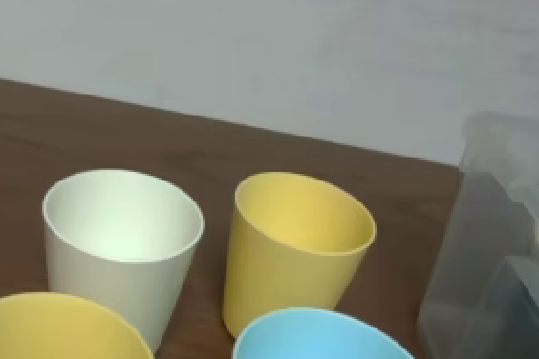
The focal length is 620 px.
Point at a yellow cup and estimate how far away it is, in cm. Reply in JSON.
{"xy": [304, 226], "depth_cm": 36.5}
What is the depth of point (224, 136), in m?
0.594
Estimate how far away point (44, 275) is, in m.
0.380
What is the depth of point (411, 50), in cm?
57.0
